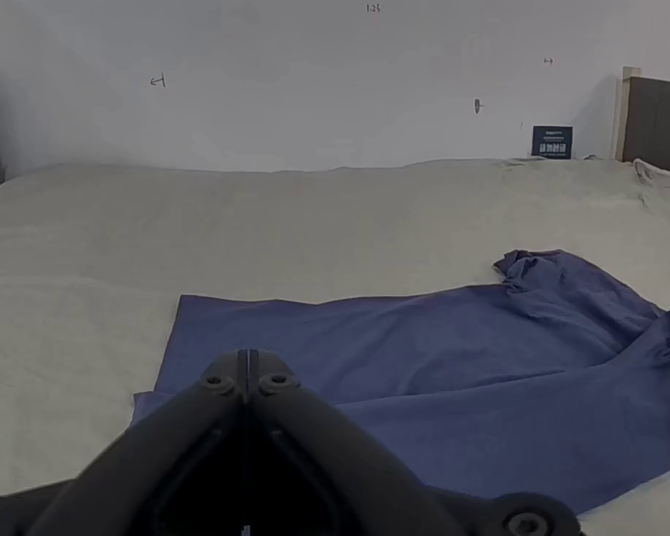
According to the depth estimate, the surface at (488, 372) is 43 cm from the camera.
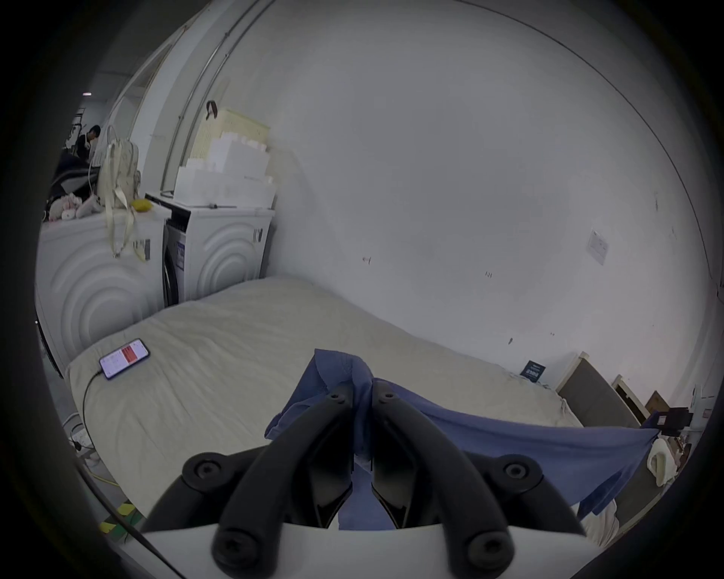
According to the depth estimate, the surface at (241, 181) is 84 cm from the camera.
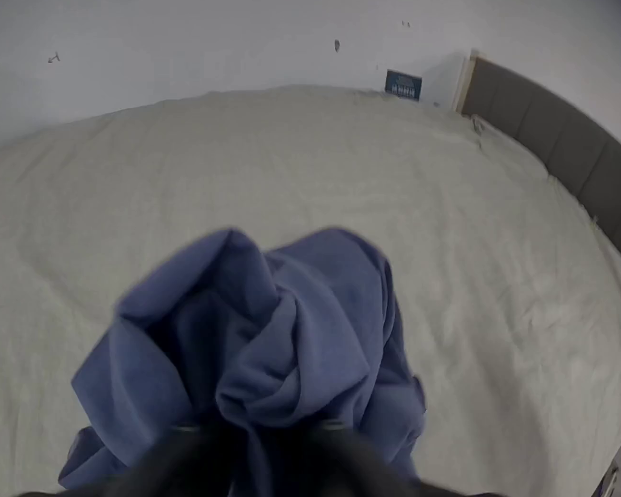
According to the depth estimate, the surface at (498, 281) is 29 cm from the camera.
